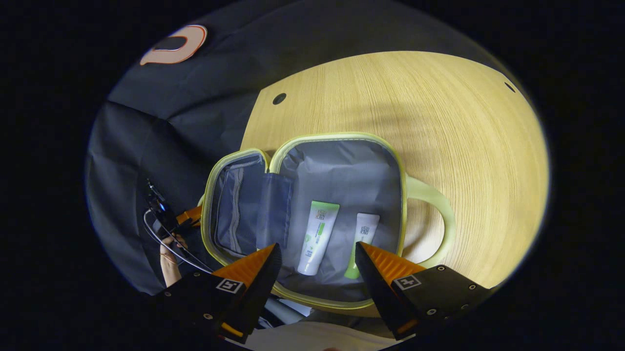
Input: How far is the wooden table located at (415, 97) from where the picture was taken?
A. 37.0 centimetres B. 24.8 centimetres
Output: B
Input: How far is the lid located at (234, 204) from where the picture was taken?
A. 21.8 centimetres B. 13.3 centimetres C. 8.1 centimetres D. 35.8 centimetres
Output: D
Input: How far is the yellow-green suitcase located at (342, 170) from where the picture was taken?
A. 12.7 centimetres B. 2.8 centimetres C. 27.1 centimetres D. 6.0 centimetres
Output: C
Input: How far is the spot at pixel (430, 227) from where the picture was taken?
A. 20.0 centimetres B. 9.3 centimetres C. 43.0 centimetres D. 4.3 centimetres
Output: A
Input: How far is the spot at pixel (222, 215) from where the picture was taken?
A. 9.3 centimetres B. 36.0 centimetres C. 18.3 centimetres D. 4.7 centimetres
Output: B
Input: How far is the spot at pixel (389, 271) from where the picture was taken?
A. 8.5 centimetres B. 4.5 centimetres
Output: A
